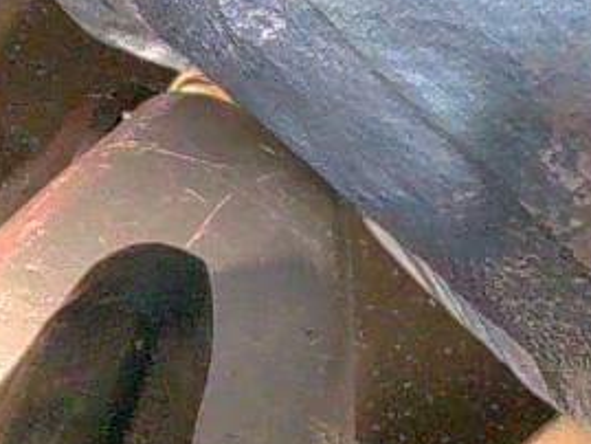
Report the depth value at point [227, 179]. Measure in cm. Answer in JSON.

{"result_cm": 17.3}

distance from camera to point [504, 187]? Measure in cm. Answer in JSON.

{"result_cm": 11.1}

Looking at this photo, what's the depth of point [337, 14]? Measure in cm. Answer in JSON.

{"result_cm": 10.2}

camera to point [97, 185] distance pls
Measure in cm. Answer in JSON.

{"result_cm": 16.1}

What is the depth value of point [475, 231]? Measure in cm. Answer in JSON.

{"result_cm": 12.7}

